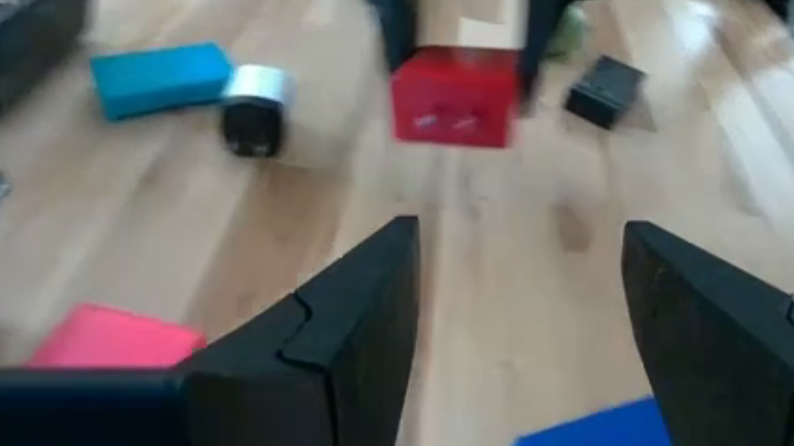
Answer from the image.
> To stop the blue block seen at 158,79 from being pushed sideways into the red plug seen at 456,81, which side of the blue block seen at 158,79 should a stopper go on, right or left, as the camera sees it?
right
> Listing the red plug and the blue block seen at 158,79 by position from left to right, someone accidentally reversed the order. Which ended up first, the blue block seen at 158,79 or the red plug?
the red plug
